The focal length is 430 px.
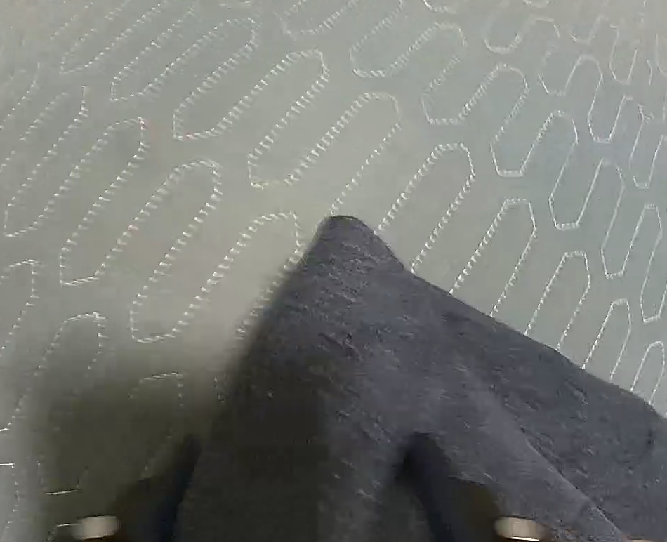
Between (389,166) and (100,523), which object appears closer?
(100,523)

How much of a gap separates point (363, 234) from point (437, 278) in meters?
0.025

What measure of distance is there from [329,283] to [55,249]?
0.253 feet

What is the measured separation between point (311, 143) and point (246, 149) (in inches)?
0.74

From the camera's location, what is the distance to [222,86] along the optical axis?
4.76 inches

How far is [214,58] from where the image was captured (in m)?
0.123

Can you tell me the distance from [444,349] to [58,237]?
11.3 cm

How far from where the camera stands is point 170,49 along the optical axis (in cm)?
12.2

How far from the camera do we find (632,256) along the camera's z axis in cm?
14.1

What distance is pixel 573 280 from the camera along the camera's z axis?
5.20 inches

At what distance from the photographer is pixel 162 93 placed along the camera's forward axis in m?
0.118

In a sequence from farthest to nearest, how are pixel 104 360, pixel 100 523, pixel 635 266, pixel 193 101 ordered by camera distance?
1. pixel 635 266
2. pixel 193 101
3. pixel 104 360
4. pixel 100 523

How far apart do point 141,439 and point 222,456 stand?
0.023m

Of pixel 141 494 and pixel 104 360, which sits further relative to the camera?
pixel 104 360

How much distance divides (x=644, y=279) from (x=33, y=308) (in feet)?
0.695

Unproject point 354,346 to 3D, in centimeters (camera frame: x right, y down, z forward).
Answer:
(0.5, 1.9, 10.9)

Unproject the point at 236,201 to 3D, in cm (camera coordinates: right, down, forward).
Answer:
(-2.6, -1.9, 11.4)

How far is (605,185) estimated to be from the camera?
0.145 m

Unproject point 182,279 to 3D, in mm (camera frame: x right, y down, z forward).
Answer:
(-39, 1, 107)

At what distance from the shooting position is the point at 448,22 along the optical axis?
0.145 m

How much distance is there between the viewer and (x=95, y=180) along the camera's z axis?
109mm

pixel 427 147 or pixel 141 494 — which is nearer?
pixel 141 494

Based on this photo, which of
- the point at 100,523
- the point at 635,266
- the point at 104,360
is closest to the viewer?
the point at 100,523
